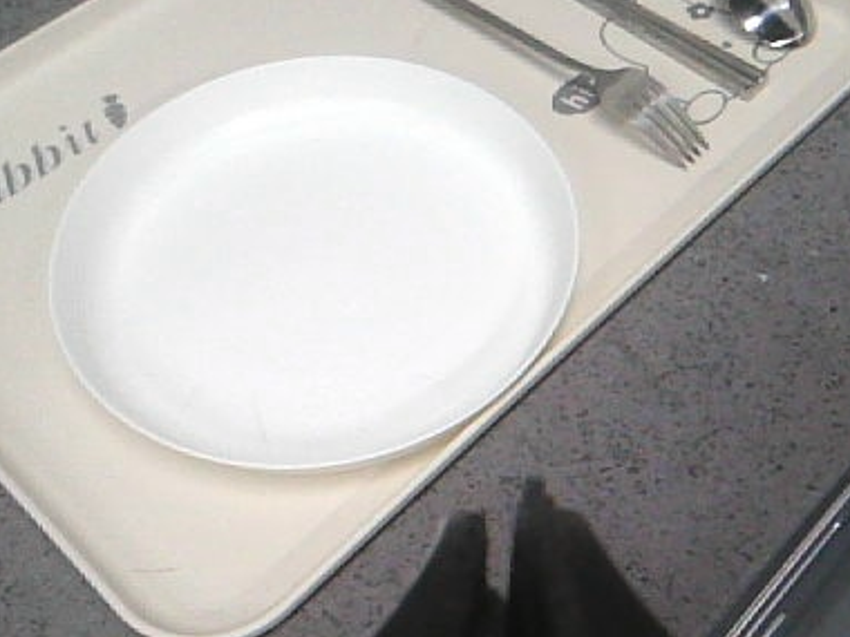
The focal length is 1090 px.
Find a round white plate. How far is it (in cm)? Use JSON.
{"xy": [316, 260], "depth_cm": 40.1}
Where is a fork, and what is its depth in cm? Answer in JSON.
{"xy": [629, 97], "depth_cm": 45.0}
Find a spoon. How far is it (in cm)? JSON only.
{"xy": [763, 3], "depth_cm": 47.1}
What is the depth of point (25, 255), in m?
0.407
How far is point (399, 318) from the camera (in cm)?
38.7
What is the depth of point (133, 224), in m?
0.407
